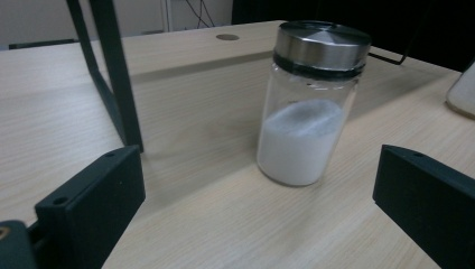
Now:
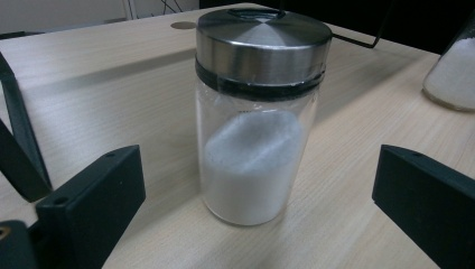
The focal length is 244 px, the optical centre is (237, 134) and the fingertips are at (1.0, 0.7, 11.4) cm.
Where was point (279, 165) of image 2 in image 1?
[326, 133]
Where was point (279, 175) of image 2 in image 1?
[325, 141]
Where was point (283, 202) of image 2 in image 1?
[323, 170]
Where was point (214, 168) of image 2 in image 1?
[276, 133]
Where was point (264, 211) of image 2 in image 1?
[309, 174]
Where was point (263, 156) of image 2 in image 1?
[314, 126]
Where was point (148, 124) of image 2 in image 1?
[207, 112]
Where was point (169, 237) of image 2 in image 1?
[234, 188]
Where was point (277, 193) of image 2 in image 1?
[321, 158]
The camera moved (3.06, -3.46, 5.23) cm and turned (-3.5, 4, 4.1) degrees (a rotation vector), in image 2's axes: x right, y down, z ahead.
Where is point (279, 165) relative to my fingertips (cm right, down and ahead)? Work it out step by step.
Same point in image 1: (326, 133)
Lens distortion: small
Without the rotation = (326, 133) rotated by (3.5, -4, -4.1) degrees = (307, 113)
Parallax in y = 113 - 165 = -52 px
Pixels from centre = 113 - 134 = -21 px
Depth = (focal length × move down - pixels from centre × move ahead) / parallax = (244 × (-3.46) - (-21) × 5.23) / (-52) = (-844.24 - (-109.83)) / (-52) = -734.41 / (-52) = 14.1 cm
Right of the camera = (x - centre x) × depth / focal length = (279 - 237) × 14.1 / 244 = 2.4 cm
Down from the camera = (y - centre y) × depth / focal length = (165 - 134) × 14.1 / 244 = 1.8 cm
Offset = (right, down, depth) - fingertips = (2.4, 1.8, 14.1) - (1.0, 0.7, 11.4) = (1.4, 1.1, 2.7) cm
Is that point where the fingertips would close? no
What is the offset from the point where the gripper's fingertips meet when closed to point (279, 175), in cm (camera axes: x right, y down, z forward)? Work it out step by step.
Same point in image 1: (325, 141)
Lens distortion: small
Without the rotation = (325, 141) rotated by (3.5, -4, -4.1) degrees = (306, 121)
Parallax in y = 121 - 175 = -54 px
Pixels from centre = 121 - 134 = -13 px
Depth = (focal length × move down - pixels from centre × move ahead) / parallax = (244 × (-3.46) - (-13) × 5.23) / (-54) = (-844.24 - (-67.99)) / (-54) = -776.25 / (-54) = 14.4 cm
Right of the camera = (x - centre x) × depth / focal length = (279 - 237) × 14.4 / 244 = 2.5 cm
Down from the camera = (y - centre y) × depth / focal length = (175 - 134) × 14.4 / 244 = 2.4 cm
Offset = (right, down, depth) - fingertips = (2.5, 2.4, 14.4) - (1.0, 0.7, 11.4) = (1.5, 1.7, 3.0) cm
Is that point where the fingertips would close? no
